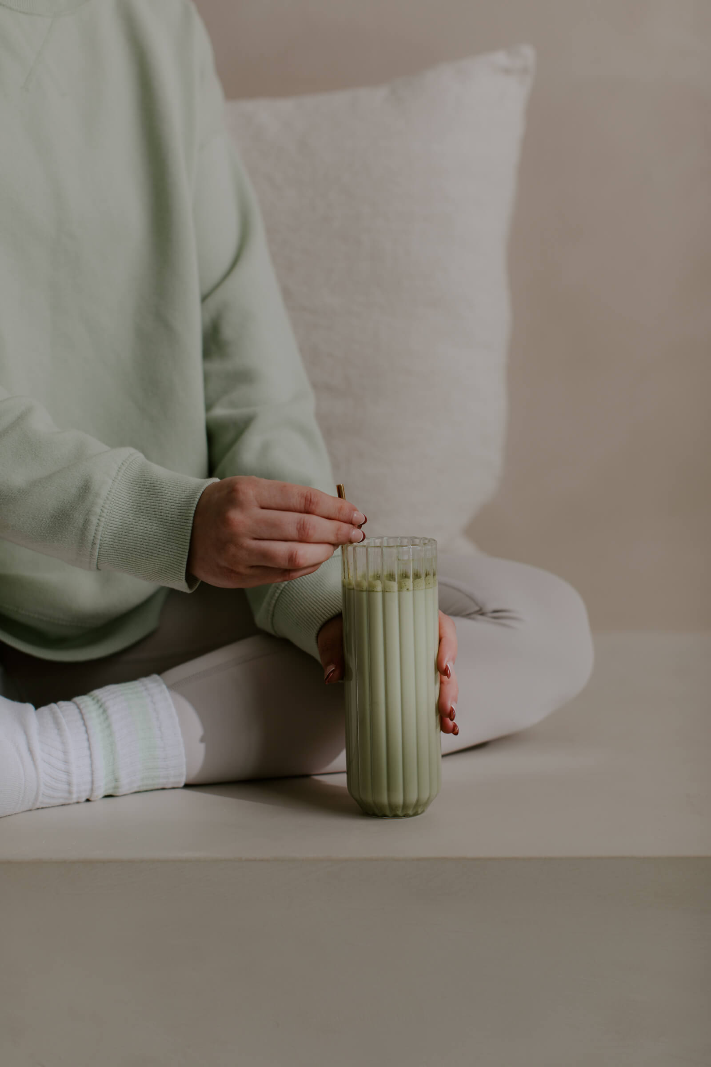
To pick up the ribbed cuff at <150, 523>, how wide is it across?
7.0 cm, roughly.
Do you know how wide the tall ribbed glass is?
It measures about 5.3 cm.
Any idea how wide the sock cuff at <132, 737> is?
It's about 6.7 cm across.
